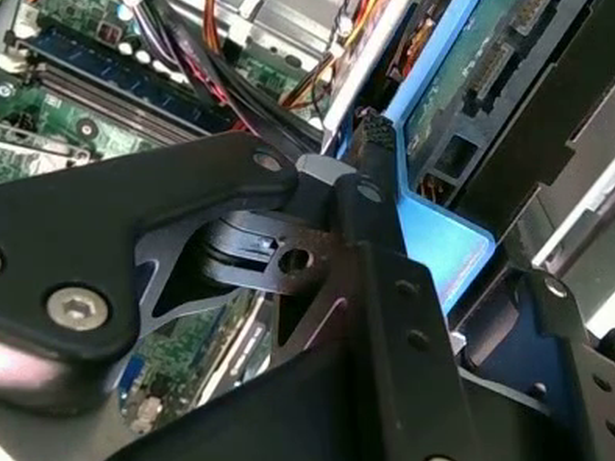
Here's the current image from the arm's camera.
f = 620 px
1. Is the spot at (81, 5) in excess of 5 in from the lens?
yes
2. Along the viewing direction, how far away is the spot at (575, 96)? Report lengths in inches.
Roughly 5.3 in from the viewpoint.
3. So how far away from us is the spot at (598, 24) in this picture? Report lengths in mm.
The spot at (598, 24) sits about 128 mm away.
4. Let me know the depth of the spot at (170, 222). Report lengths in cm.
Maybe 8.9 cm.
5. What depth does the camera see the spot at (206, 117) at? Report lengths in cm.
Somewhere near 32.7 cm.
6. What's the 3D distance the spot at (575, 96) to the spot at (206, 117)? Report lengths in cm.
Straight line: 22.5 cm.
